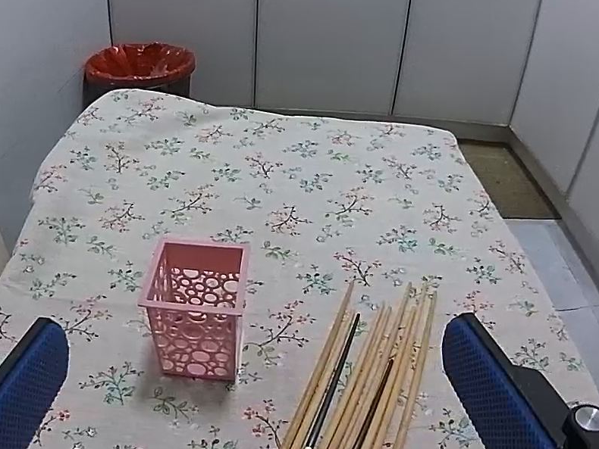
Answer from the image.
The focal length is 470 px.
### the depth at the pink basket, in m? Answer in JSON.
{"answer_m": 0.352}

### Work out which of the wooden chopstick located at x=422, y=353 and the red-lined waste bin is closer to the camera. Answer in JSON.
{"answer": "wooden chopstick"}

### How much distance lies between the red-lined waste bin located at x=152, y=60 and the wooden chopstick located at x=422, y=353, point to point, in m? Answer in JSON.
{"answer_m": 0.969}

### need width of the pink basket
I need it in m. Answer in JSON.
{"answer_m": 0.076}

